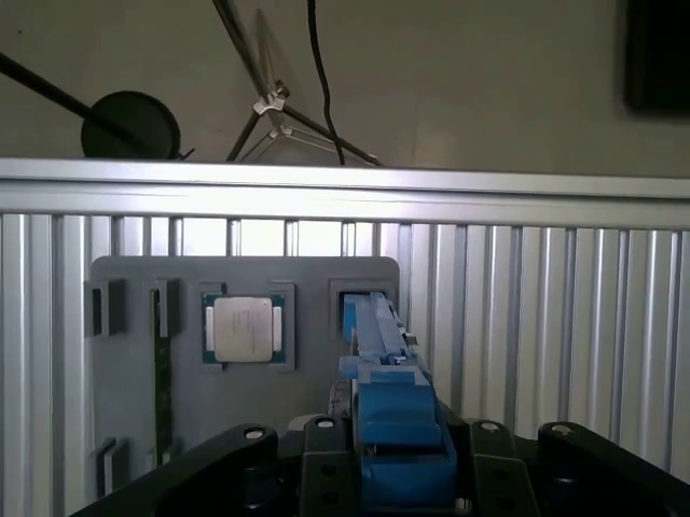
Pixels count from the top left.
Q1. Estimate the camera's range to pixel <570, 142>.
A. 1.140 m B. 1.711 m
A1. A

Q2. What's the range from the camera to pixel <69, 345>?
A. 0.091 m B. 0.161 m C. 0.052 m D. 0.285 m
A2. D

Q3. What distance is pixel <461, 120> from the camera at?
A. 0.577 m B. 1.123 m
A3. B

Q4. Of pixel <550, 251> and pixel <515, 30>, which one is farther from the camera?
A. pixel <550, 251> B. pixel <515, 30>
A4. B

